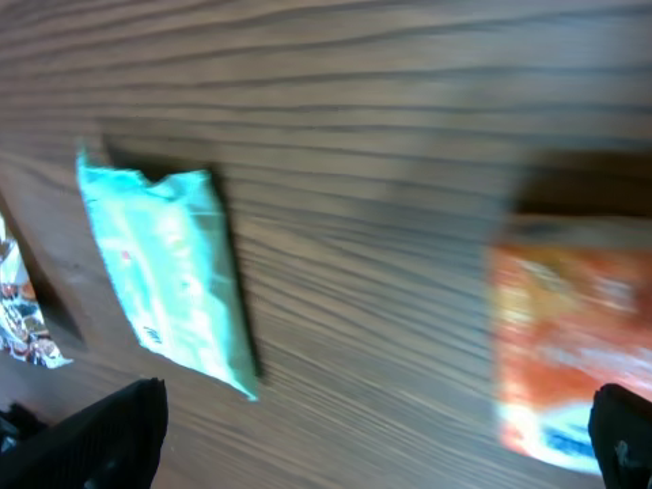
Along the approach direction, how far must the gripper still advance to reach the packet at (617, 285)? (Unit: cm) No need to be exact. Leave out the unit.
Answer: 2
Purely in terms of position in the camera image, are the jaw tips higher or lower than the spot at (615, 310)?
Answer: lower
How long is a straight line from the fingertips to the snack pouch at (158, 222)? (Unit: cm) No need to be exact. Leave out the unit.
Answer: 13
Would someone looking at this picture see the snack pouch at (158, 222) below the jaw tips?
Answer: no
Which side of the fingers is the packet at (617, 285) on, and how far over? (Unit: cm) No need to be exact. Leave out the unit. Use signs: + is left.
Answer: -6
